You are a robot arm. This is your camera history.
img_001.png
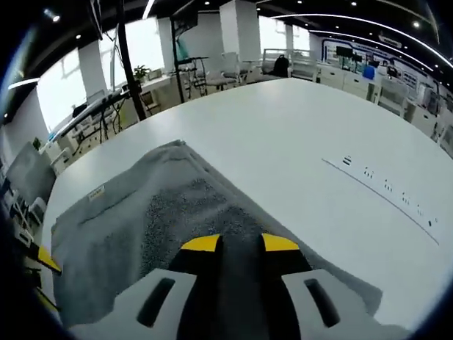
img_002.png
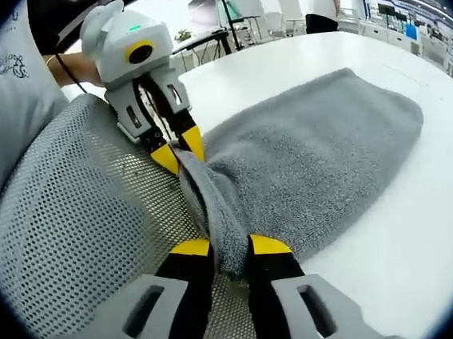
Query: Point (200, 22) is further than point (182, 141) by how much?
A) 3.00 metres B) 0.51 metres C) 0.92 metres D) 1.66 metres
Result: A
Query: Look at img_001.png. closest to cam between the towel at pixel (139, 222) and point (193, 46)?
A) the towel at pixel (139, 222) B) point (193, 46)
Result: A
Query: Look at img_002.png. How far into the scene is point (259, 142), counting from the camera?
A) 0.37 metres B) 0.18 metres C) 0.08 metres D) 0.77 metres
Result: B
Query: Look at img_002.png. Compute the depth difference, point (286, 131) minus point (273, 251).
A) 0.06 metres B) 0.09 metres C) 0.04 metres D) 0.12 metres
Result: B
